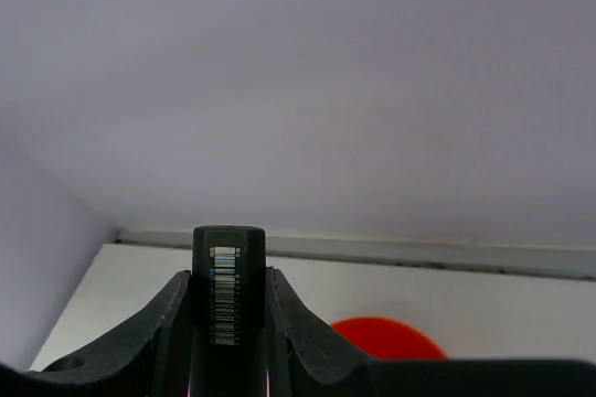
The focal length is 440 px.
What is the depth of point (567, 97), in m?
0.276
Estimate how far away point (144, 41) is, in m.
0.384
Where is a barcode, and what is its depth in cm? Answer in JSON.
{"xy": [225, 296], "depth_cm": 13.2}
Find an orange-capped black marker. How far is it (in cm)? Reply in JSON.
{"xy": [227, 378], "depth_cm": 13.0}
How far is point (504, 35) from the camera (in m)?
0.259
